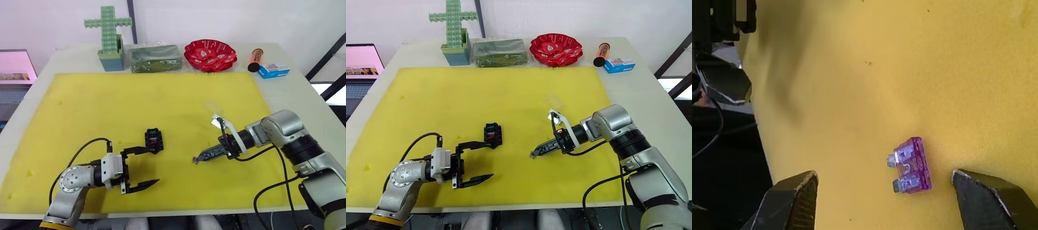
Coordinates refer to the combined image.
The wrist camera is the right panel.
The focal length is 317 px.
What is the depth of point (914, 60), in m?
0.115
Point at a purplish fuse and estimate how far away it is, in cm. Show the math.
Location: (914, 164)
Edge pixels: (903, 143), (914, 192)
Size in pixels = √((914 - 903)² + (192 - 143)²) = 50 px
True size ≈ 1.8 cm
Distance from the camera = focal length · true size / size in pixels = 317 · 1.8 / 50 = 11.4 cm
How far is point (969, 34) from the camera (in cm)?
9.5
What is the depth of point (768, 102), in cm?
24.8
